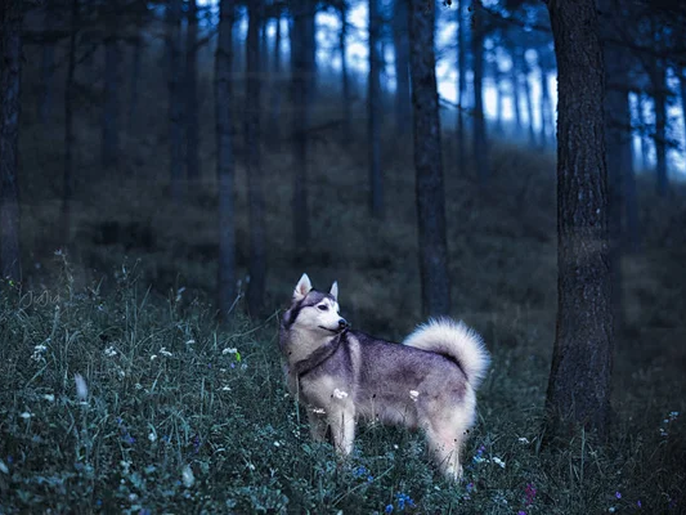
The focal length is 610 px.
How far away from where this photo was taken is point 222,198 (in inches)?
503

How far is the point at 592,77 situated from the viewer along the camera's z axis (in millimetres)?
7611

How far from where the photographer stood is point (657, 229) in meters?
28.5

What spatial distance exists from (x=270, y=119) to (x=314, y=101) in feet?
21.1

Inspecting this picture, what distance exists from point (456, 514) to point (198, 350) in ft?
10.3

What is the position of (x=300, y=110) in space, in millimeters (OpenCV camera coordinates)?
(-1419, -4908, 20439)

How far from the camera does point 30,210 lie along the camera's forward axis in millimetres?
19044

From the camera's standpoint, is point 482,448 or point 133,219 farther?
point 133,219

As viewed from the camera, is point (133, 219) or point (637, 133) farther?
point (133, 219)

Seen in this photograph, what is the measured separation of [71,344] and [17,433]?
5.03ft

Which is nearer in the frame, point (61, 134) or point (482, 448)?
point (482, 448)

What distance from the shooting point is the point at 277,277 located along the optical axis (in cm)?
1771

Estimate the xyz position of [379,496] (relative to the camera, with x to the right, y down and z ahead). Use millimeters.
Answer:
(295, 1965, 5068)

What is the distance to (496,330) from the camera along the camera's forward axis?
14.1 m

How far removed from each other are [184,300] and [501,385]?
6360 millimetres

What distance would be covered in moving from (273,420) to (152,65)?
145 feet

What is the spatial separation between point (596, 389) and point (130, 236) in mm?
15267

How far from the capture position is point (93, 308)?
22.7 feet

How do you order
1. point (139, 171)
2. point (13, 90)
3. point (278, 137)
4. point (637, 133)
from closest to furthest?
point (13, 90) → point (637, 133) → point (139, 171) → point (278, 137)

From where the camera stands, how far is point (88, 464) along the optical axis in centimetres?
423

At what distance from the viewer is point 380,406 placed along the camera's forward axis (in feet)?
20.9

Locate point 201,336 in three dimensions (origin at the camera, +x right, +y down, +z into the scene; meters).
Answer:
(-1.64, 0.91, 7.06)

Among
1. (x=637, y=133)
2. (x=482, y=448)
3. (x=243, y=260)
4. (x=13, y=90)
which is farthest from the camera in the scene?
(x=243, y=260)
